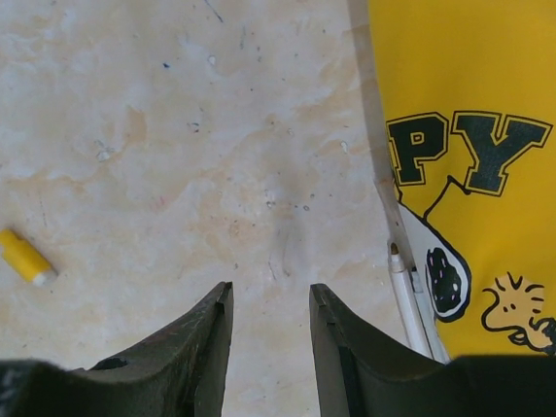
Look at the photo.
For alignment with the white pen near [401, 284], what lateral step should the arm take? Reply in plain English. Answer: 71 mm right to line up with the white pen near [401, 284].
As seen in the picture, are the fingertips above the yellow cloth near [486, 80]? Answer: No.
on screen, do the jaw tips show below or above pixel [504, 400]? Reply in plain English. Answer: In the image, the jaw tips are above pixel [504, 400].
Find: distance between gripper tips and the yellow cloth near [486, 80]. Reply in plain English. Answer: Distance is 115 mm.
